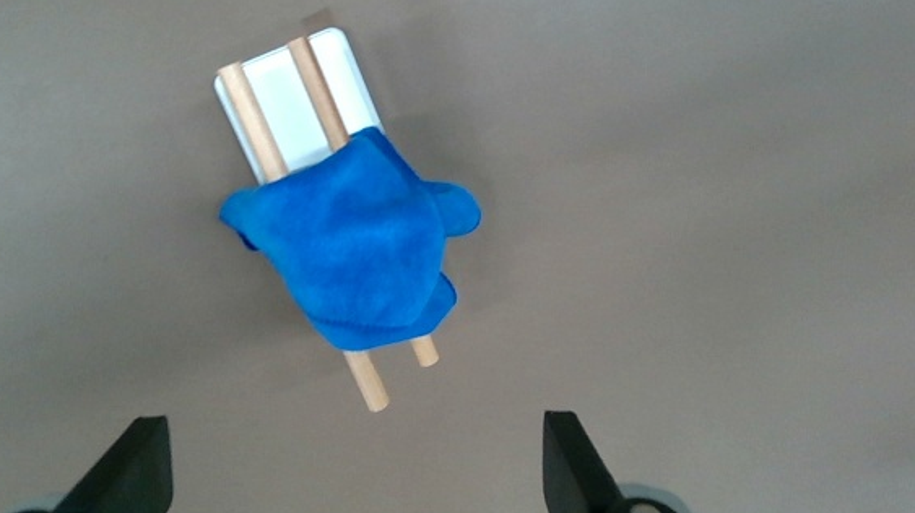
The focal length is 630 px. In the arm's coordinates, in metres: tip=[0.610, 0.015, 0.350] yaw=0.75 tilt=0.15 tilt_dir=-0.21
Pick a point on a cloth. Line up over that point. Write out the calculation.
Cloth: at (353, 229)
Going straight down, the gripper lands at: (350, 213)
Offset right in the image ≈ 0.001 m
Offset up in the image ≈ -0.009 m
Image right, in the arm's axes = (cos(yaw), sin(yaw)) = (cos(0.75), sin(0.75)) = (0.732, 0.682)
Image up, in the arm's axes = (-sin(yaw), cos(yaw)) = (-0.682, 0.732)
Move = offset right × image right + offset up × image up = 0.001 × (0.732, 0.682) + (-0.009) × (-0.682, 0.732) = (0.007, -0.006) m
New position = tip + move = (0.610, 0.015) + (0.007, -0.006) = (0.617, 0.009) m
Distance to move = √(0.007² + (-0.006)²) = 0.009 m
Lined up before moving (within 0.02 m)? 0.009 < 0.02, so yes
